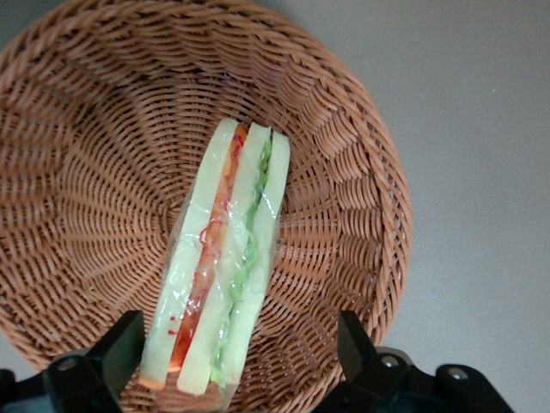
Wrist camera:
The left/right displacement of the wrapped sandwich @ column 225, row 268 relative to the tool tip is 0.012 m to the left.
